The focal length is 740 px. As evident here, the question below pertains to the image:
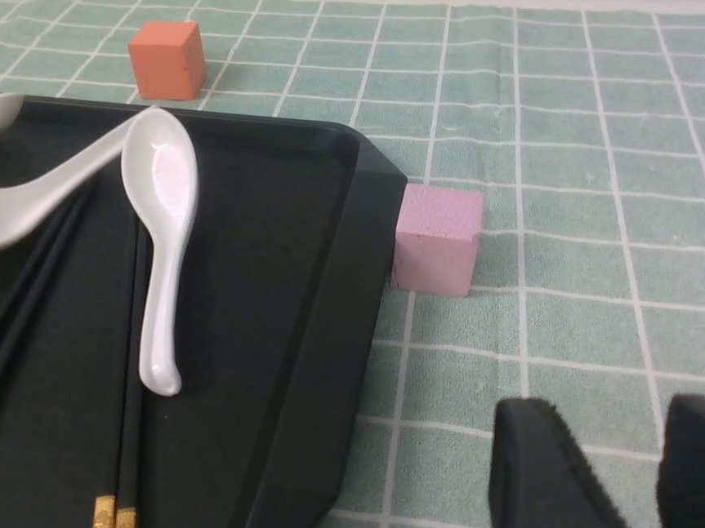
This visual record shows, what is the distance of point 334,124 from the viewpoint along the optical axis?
411 millimetres

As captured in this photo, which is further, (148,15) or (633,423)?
(148,15)

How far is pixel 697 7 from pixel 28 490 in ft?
1.75

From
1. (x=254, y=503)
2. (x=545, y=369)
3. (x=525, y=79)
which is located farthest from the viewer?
(x=525, y=79)

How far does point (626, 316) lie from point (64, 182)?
276 millimetres

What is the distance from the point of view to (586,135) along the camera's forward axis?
0.43m

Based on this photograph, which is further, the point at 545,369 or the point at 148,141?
the point at 148,141

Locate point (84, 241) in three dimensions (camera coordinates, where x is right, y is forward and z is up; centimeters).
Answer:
(-13.2, 35.9, 1.1)

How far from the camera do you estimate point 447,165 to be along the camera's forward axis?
409mm

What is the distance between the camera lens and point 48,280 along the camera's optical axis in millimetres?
337

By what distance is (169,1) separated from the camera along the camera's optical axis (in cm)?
58.2

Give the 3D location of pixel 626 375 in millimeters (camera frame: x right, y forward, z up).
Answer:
(107, 299, -44)

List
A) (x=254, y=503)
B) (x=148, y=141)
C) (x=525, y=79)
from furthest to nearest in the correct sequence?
(x=525, y=79)
(x=148, y=141)
(x=254, y=503)

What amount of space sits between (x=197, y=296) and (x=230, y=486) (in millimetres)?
101

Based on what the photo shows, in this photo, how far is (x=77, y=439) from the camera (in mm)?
271

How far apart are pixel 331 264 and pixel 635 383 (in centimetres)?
12.9

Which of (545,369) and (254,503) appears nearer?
(254,503)

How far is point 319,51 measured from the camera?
518mm

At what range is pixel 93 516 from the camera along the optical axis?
0.25 meters

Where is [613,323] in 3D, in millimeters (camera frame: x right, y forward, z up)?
(110, 321, -25)

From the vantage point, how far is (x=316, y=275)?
0.34m

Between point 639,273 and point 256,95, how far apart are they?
0.848ft

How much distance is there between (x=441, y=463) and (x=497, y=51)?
1.076ft
